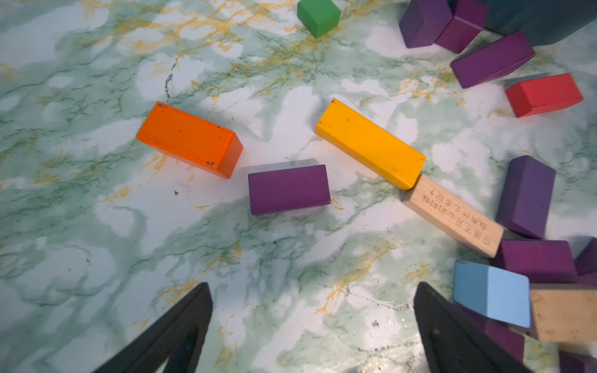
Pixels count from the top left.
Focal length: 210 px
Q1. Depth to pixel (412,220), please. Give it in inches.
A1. 6.9

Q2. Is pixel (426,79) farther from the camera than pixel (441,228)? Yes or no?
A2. Yes

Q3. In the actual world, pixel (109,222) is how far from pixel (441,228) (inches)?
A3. 10.2

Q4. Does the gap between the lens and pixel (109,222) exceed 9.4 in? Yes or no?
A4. No

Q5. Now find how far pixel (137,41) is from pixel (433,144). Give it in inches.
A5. 11.2

